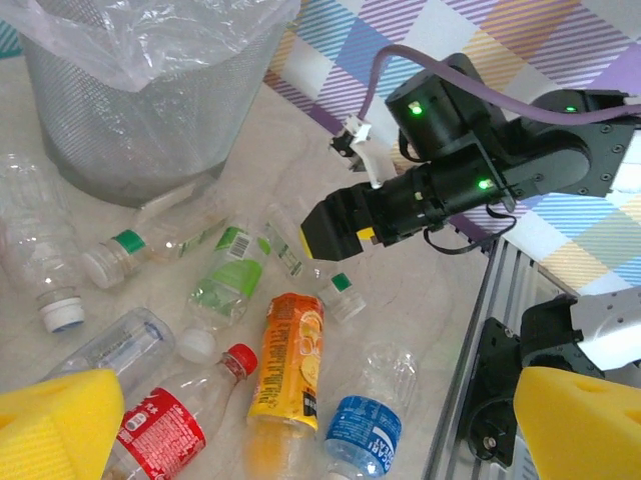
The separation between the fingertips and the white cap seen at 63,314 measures 32 cm.
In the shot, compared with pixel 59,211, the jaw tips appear lower.
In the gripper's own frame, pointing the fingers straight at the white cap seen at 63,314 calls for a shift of 21 cm left and 13 cm down.
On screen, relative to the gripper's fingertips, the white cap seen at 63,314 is higher.
